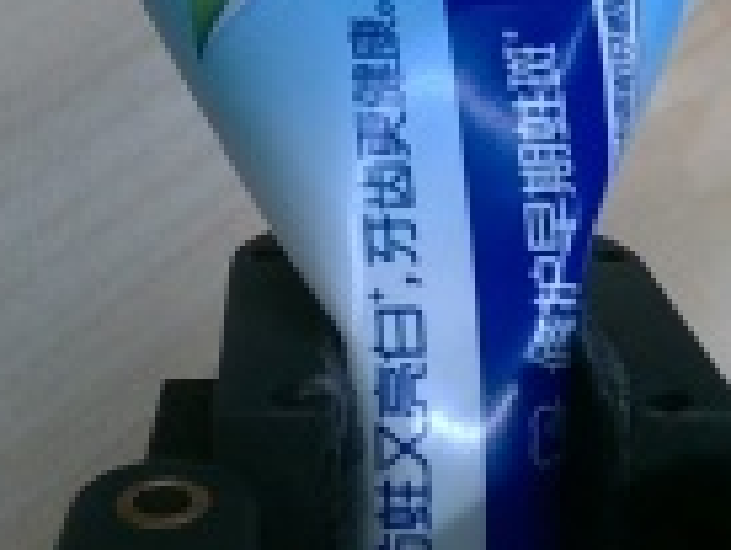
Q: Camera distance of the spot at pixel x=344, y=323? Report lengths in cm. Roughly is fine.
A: around 8 cm
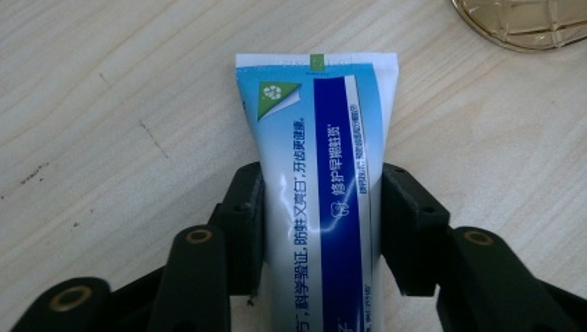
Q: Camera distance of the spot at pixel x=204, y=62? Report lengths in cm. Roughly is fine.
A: around 12 cm
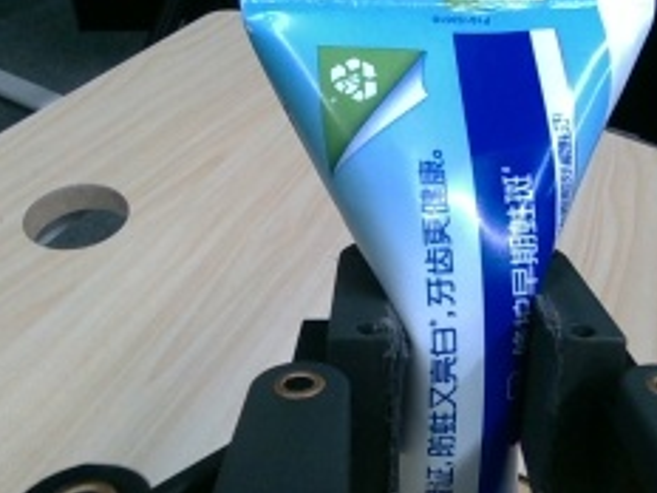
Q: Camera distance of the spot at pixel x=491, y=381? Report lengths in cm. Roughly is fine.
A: around 8 cm
